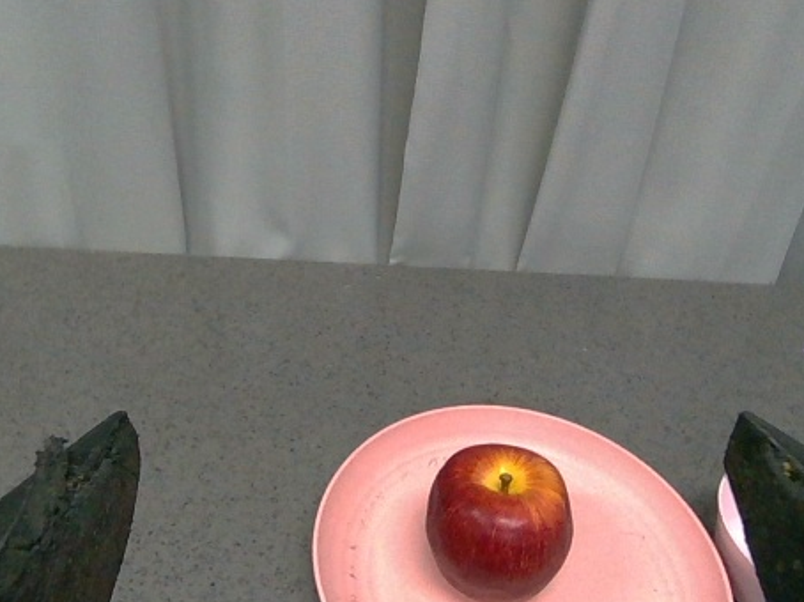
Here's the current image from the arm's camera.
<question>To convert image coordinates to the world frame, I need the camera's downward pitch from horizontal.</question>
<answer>33 degrees</answer>
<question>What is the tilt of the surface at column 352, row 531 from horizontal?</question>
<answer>27 degrees</answer>
